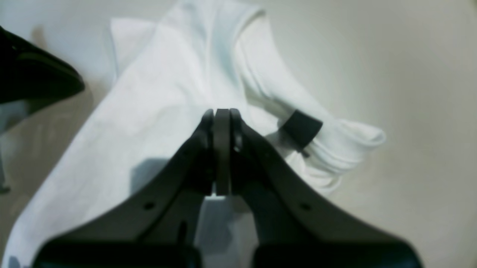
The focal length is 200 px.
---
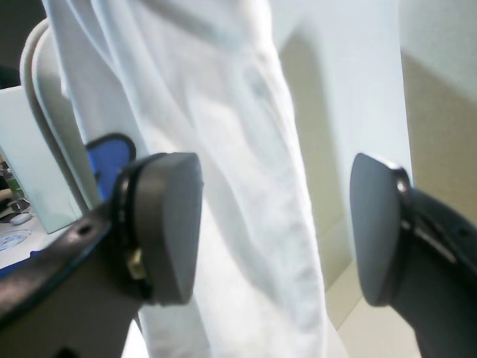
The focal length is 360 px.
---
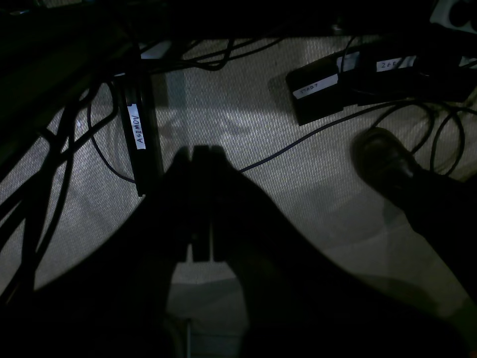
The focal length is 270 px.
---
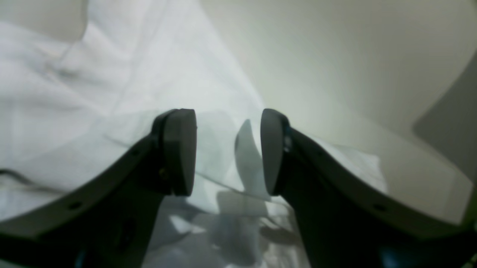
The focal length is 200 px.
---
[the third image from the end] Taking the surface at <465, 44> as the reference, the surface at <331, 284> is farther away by 172 mm.
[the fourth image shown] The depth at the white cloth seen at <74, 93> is 118 mm.
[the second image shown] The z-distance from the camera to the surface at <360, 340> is 450 mm.
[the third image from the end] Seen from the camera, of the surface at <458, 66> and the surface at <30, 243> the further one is the surface at <30, 243>.
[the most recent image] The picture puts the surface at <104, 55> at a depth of 122 mm.
